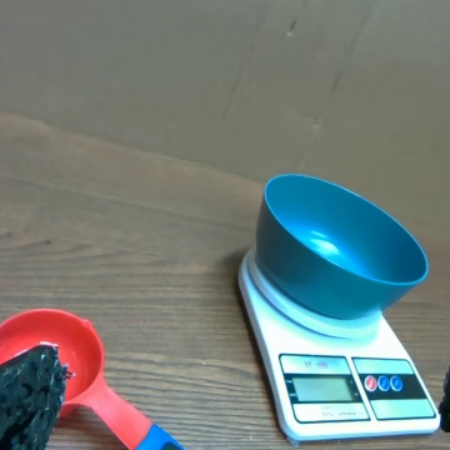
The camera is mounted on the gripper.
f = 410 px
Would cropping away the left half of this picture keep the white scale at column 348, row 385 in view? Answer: yes
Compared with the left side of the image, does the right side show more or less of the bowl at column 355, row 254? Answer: more
